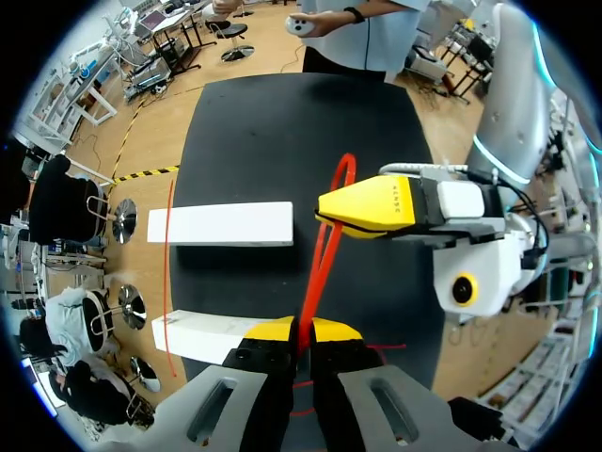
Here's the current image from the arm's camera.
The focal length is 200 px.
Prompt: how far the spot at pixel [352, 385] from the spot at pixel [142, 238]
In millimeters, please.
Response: 1688 millimetres

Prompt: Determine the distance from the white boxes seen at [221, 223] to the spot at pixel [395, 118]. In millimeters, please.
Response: 544 millimetres

